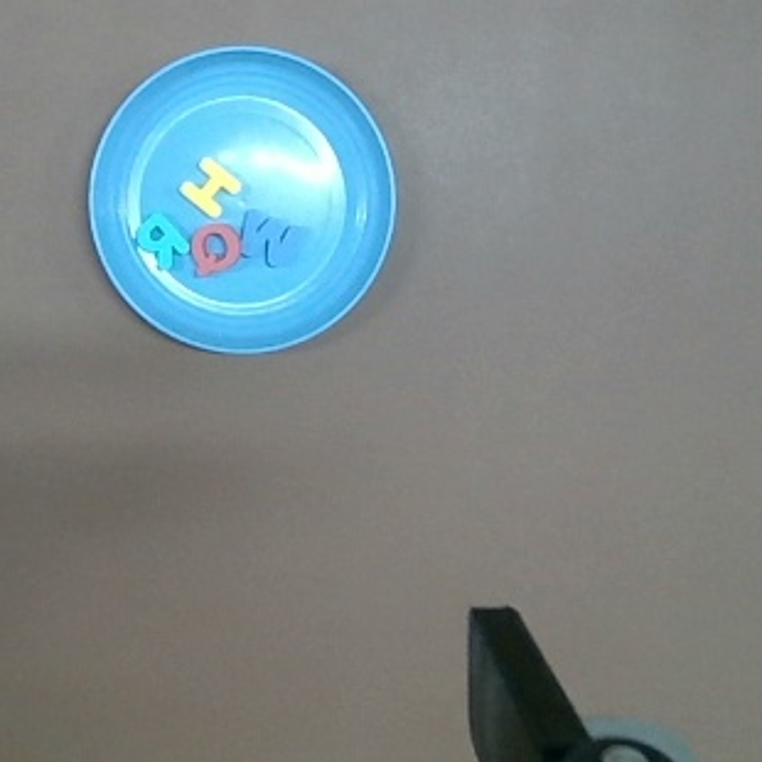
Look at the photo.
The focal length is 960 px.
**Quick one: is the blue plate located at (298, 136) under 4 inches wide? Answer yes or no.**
no

